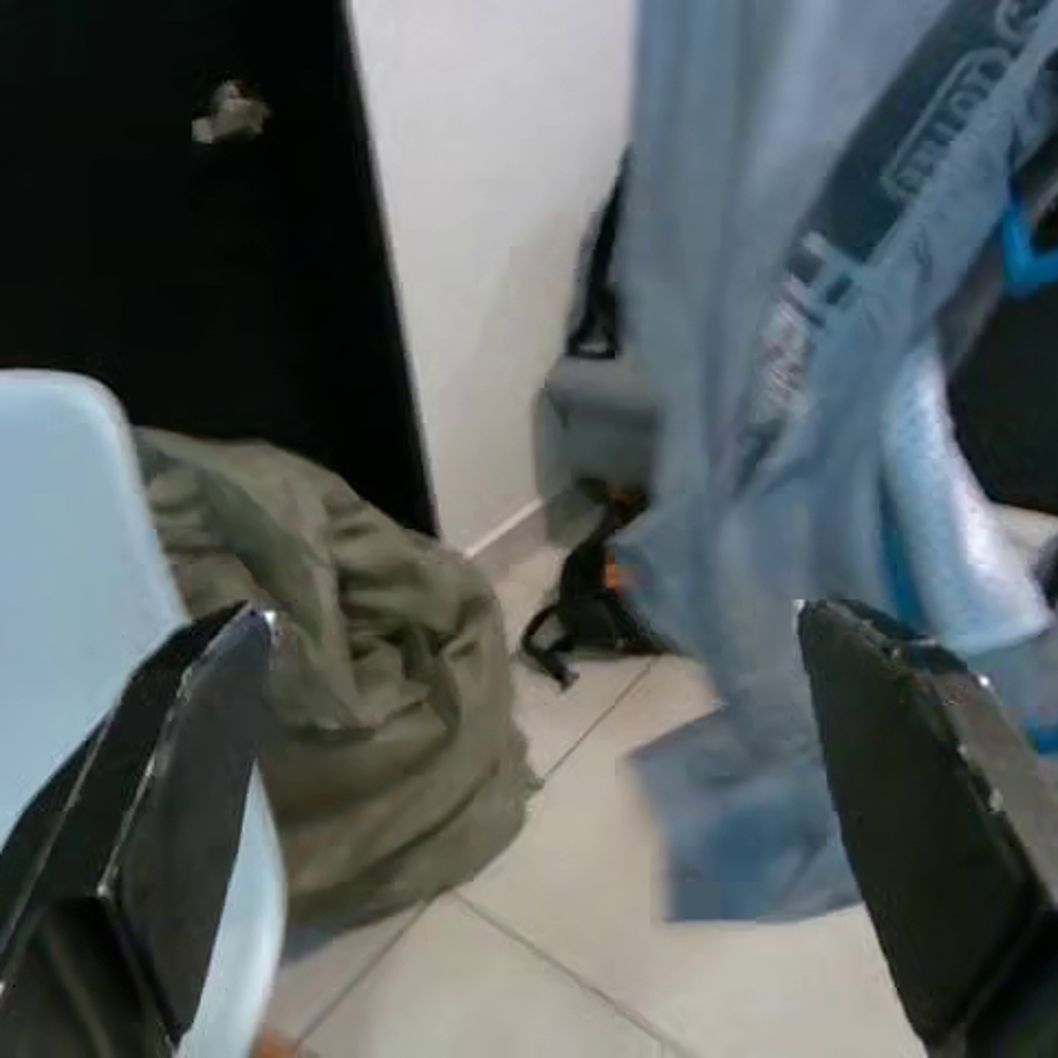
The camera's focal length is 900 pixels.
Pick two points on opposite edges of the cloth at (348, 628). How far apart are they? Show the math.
True span ≈ 51.0 cm
Opposite edges: (288, 454), (440, 889)
Span in pixels = √((440 - 288)² + (889 - 454)²) = 461 px
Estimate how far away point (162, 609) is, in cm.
56.8
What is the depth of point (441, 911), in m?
1.010
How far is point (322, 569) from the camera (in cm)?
85.3
